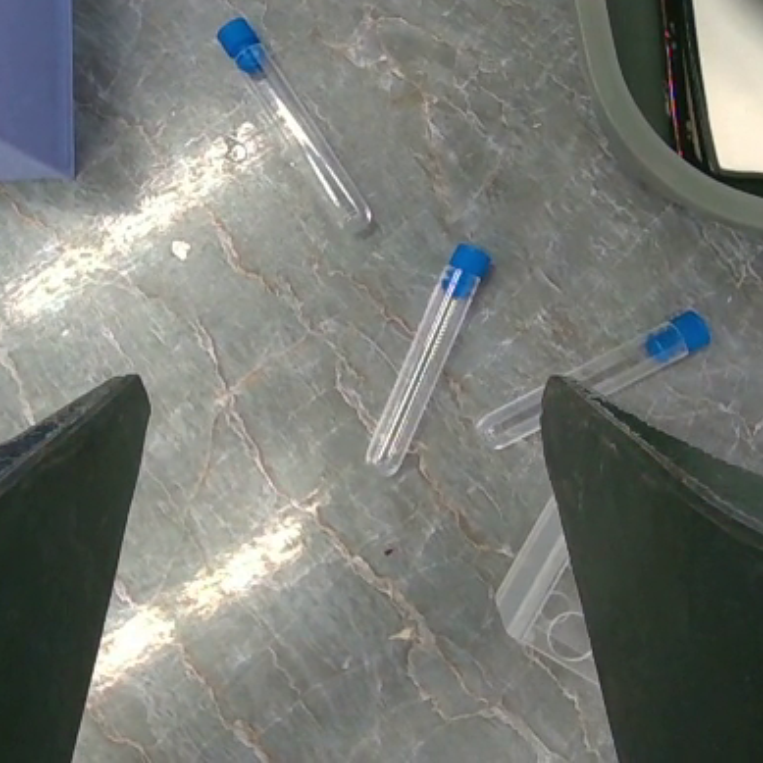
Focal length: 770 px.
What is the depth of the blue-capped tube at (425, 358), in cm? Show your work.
Actual span ~ 8.3 cm
Edge pixels: (376, 468), (475, 248)
Span in pixels = sqrt((475 - 376)**2 + (468 - 248)**2) = 241 px
Depth = focal length * actual span / span in pixels = 770 * 8.3 / 241 = 26.5 cm
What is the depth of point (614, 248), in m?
0.270
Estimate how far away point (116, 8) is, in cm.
28.8
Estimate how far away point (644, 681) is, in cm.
10.0
